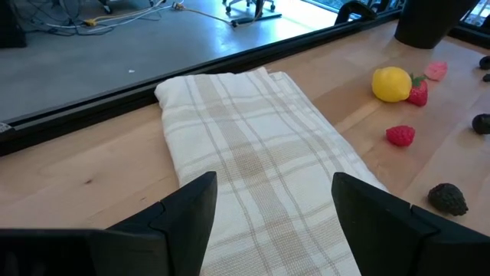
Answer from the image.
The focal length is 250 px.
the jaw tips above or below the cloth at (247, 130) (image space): Below
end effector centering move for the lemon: Right by 7 inches / up by 1 inch
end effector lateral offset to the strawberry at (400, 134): Right by 6 inches
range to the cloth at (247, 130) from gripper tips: 6 inches
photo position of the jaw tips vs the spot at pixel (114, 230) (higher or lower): Higher
